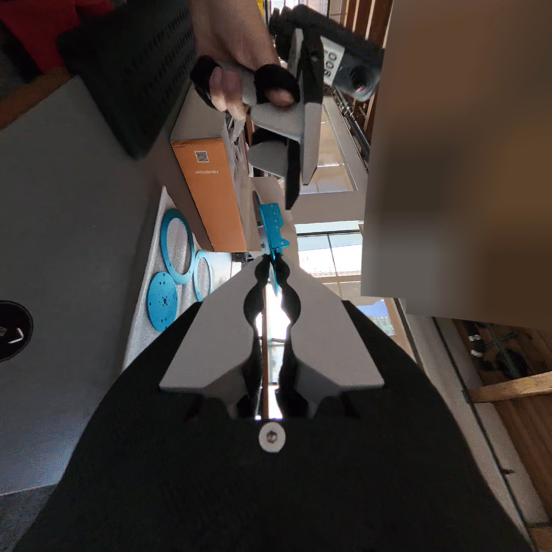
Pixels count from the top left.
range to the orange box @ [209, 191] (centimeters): 44
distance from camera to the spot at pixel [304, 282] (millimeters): 107
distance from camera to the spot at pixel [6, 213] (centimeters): 14
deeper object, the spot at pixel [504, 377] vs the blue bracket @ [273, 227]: spot at pixel [504, 377]
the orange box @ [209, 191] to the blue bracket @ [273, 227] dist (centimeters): 34
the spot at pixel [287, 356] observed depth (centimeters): 8
